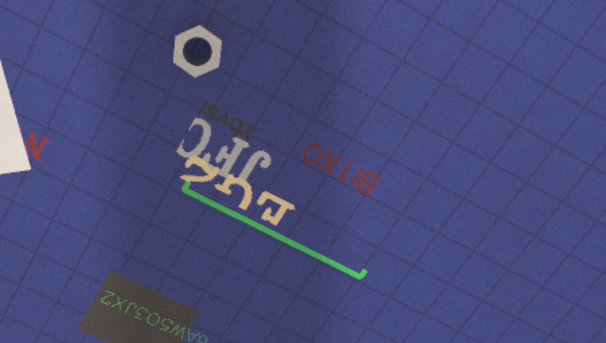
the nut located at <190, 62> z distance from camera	14 inches
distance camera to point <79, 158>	15 inches
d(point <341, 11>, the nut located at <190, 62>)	3 inches
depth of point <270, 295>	16 inches
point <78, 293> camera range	16 inches
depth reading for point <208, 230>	15 inches
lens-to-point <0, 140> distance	14 inches
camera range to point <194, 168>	15 inches
